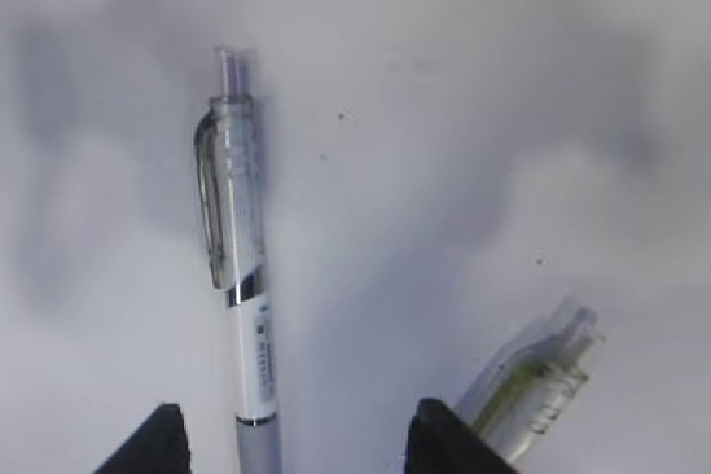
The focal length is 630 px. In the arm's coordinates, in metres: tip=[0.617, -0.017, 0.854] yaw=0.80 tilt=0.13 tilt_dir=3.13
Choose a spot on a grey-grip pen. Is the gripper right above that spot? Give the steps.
Grey-grip pen: pixel (246, 337)
Where the gripper would land: (306, 309)
Offset right in the image ≈ -0.016 m
Offset up in the image ≈ -0.005 m
Image right, in the arm's axes = (cos(yaw), sin(yaw)) = (cos(0.80), sin(0.80)) = (0.697, 0.717)
Image up, in the arm's axes = (-sin(yaw), cos(yaw)) = (-0.717, 0.697)
Move = offset right · image right + offset up · image up = -0.016 · (0.697, 0.717) + (-0.005) · (-0.717, 0.697) = (-0.008, -0.015) m
Target = tip + move = (0.617, -0.017) + (-0.008, -0.015) = (0.609, -0.032) m
Length of the move = √((-0.008)² + (-0.015)²) = 0.017 m
Lined up (within 0.02 m)? 0.017 < 0.02, so yes
